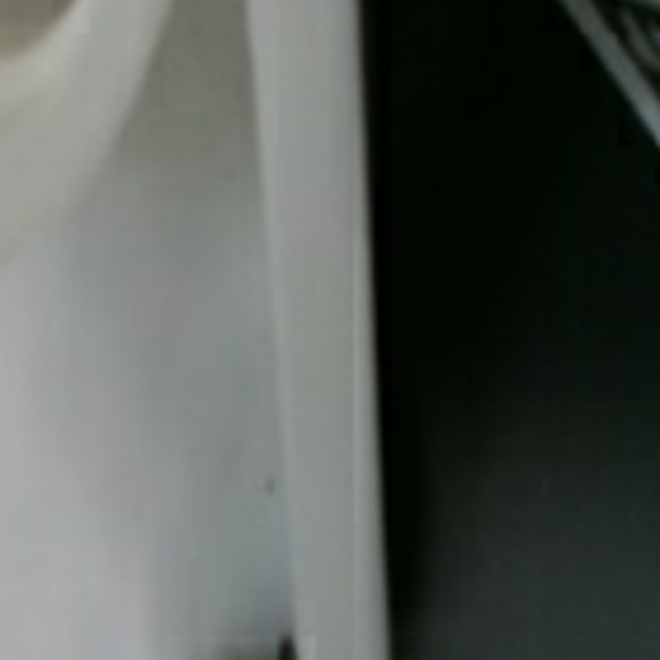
The point at x=478, y=431 appears at a camera distance of 8.9 centimetres.
The point at x=591, y=643 and the point at x=398, y=388 sit about 3.2 centimetres from each other.
From the look of it, the point at x=417, y=568 is 9.2 centimetres from the camera.
From where the picture was taken, the point at x=643, y=242 is about 8.8 centimetres away.
Measured from the camera, the point at x=520, y=469 is 9.0 centimetres away.
